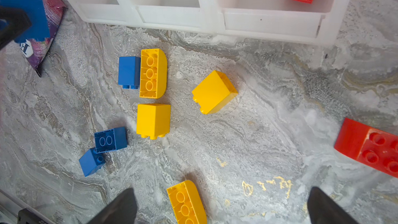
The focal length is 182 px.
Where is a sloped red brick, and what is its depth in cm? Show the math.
Pixel: (374, 148)
Edge pixels: (366, 165), (379, 130)
Span in pixels = √((379 - 366)² + (165 - 130)²) = 37 px
Real span ≈ 3.1 cm
Distance = focal length · real span / span in pixels = 182 · 3.1 / 37 = 15.2 cm
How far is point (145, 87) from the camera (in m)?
0.267
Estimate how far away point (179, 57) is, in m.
0.265
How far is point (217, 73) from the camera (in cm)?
21.0
